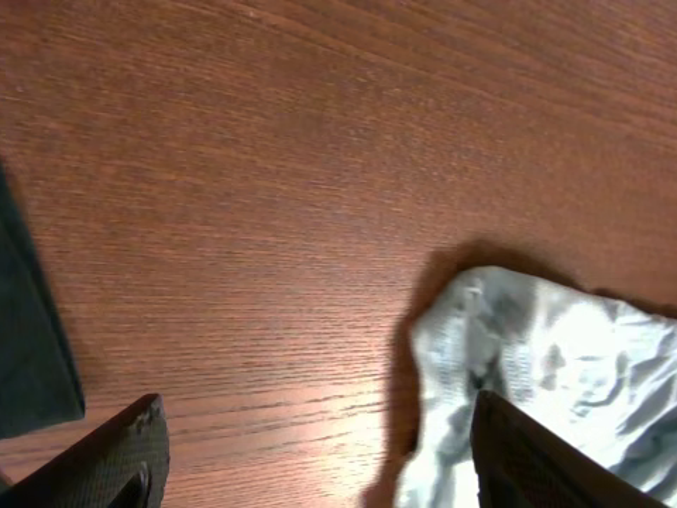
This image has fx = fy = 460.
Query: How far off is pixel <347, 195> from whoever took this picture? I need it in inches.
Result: 7
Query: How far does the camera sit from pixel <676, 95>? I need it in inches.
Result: 10
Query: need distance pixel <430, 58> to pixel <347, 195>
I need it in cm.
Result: 7
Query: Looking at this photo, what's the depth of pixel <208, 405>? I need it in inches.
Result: 7
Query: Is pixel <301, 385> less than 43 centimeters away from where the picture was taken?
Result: yes
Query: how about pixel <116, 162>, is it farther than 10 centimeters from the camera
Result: yes
